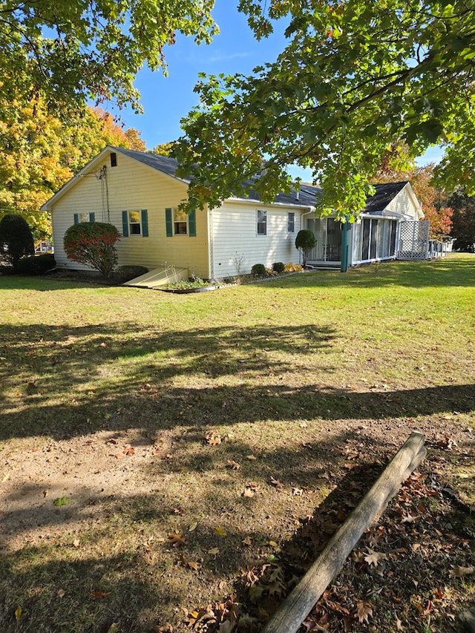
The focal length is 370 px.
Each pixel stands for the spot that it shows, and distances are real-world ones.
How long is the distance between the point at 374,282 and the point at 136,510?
41.6 feet

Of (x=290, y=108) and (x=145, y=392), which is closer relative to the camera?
(x=290, y=108)

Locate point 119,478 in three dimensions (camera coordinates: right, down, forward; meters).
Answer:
(-0.94, 1.29, 2.98)

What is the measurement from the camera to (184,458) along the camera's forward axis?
3.25 m

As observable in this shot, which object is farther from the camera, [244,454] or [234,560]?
[244,454]

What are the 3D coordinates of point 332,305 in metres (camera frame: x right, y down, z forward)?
(2.44, -0.29, 9.68)

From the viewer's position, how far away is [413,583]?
2.02m

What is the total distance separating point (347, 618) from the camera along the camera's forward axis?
1.82 metres

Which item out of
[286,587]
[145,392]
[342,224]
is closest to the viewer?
[286,587]

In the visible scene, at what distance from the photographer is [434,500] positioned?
2648mm

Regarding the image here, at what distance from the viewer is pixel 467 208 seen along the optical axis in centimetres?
3634

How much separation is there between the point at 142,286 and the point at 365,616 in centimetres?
1280

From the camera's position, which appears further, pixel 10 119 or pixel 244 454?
pixel 10 119

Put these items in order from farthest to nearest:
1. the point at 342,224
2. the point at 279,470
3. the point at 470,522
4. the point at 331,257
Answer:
the point at 331,257 > the point at 342,224 > the point at 279,470 > the point at 470,522

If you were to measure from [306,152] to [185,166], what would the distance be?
163 cm

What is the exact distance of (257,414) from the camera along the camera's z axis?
4.03 m

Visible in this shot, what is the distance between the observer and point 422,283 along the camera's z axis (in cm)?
1313

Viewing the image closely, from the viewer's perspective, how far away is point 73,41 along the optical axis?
25.7 ft

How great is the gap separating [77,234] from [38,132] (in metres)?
3.59

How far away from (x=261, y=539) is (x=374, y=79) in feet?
14.8

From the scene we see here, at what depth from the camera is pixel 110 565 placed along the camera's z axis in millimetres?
2180

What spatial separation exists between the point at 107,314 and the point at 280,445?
21.8 feet

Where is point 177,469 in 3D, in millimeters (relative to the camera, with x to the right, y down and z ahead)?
(-499, 1262, 3094)
